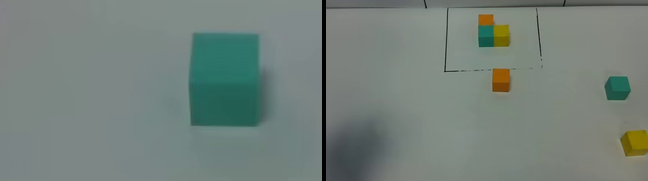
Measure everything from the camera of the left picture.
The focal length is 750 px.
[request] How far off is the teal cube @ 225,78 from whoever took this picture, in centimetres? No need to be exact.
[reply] 43
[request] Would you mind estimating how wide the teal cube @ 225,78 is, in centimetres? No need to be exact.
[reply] 4
